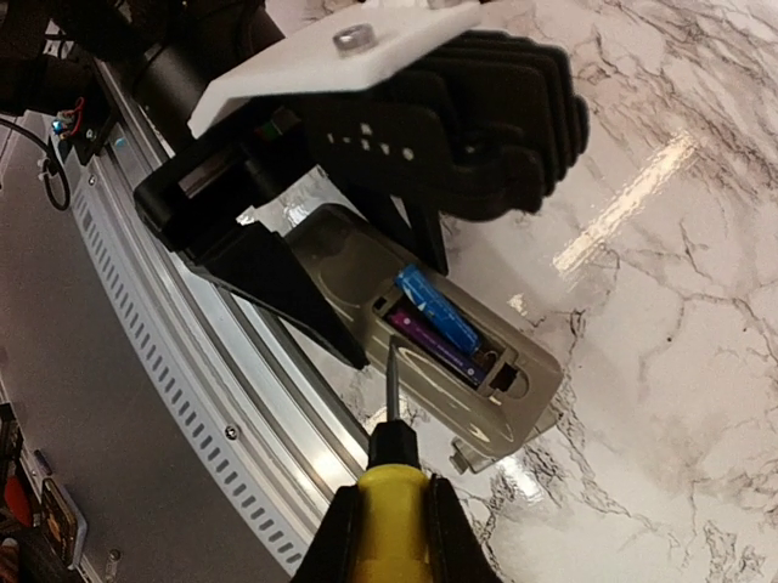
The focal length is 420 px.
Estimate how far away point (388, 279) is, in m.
0.167
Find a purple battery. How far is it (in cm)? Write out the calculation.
Position in the image: (404, 321)
Opposite edges: (392, 312), (483, 380)
Size in pixels = sqrt((483 - 392)^2 + (380 - 312)^2) = 114 px
Physical size: about 4.3 cm
Depth = focal length * physical size / size in pixels = 420 * 4.3 / 114 = 15.8 cm
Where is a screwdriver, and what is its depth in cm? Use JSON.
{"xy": [393, 547], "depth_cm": 7.3}
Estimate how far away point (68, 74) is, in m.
0.308
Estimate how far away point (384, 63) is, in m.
0.060
